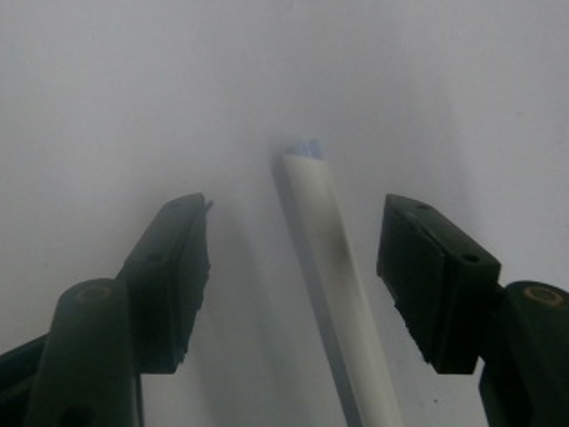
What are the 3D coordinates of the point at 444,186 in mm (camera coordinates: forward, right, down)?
(148, 58, -10)

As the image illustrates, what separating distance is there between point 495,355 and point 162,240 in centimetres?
6.5

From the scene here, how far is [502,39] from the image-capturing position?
0.152m

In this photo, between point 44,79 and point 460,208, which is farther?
point 460,208

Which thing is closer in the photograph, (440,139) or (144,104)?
(144,104)

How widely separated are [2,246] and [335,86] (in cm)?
11.8

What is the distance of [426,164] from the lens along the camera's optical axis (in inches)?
5.74

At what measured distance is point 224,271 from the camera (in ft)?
0.425

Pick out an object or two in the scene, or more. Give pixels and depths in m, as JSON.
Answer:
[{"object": "thin white stick", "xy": [329, 258], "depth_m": 0.132}]

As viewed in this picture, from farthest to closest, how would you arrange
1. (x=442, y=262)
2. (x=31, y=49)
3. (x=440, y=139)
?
(x=440, y=139) → (x=31, y=49) → (x=442, y=262)

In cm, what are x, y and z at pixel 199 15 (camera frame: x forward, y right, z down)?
(12.6, -2.8, -6.4)

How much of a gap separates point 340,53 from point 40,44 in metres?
0.096

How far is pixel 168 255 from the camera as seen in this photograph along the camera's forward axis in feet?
0.238

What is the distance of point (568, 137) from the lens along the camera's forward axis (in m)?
0.160

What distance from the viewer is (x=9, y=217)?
114 mm

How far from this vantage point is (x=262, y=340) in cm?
13.3

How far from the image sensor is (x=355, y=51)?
0.139 metres

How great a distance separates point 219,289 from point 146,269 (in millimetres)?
62
